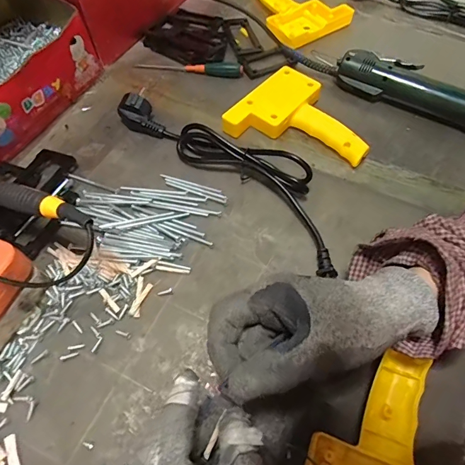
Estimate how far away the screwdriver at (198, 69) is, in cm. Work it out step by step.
Edge pixels: (135, 68), (242, 68)
Actual span parallel to the image plane ≈ 14.3 cm
Span in the image = 242 − 135 = 107 px
Focal length ≈ 370 px
Distance from the camera = focal length × actual span / span in the image = 370 × 14.3 / 107 = 49.4 cm
